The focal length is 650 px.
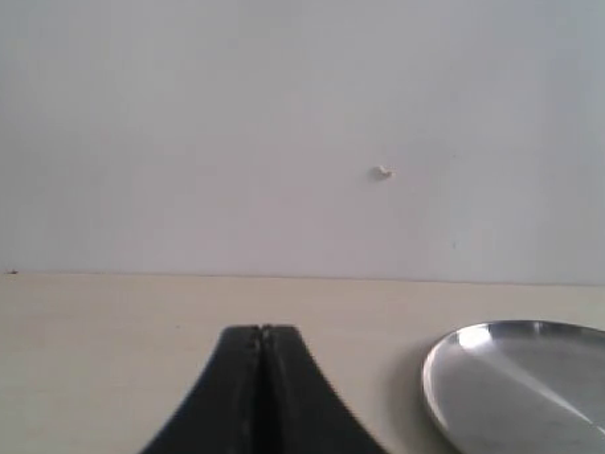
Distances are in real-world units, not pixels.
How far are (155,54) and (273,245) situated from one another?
230mm

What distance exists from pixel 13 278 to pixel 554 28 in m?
0.585

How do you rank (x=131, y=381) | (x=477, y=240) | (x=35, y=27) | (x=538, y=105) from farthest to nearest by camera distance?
(x=477, y=240), (x=538, y=105), (x=35, y=27), (x=131, y=381)

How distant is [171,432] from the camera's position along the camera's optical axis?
0.081 m

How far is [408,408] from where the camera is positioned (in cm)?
51.4

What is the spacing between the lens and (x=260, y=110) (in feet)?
2.045

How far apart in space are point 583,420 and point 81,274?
48.8 cm

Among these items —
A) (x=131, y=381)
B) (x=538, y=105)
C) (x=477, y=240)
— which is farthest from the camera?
(x=477, y=240)

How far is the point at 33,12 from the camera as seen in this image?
568 mm

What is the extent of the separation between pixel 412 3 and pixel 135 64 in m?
0.259

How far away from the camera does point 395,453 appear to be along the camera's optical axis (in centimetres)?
46.7

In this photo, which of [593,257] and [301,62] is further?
[593,257]

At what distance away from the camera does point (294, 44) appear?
0.598 meters

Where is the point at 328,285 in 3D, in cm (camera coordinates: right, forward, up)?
(2.8, 70.0, -6.2)

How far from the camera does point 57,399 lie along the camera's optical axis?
0.493m

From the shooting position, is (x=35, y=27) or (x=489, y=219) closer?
(x=35, y=27)

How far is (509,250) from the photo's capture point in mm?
713

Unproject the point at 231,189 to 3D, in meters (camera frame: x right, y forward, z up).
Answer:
(-0.073, 0.657, 0.038)

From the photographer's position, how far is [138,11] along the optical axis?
1.884 feet

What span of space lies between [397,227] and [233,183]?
0.178m

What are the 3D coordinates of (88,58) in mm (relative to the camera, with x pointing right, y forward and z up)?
(-199, 589, 156)

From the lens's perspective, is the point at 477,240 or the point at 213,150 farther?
the point at 477,240

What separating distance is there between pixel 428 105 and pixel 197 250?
27.7 centimetres
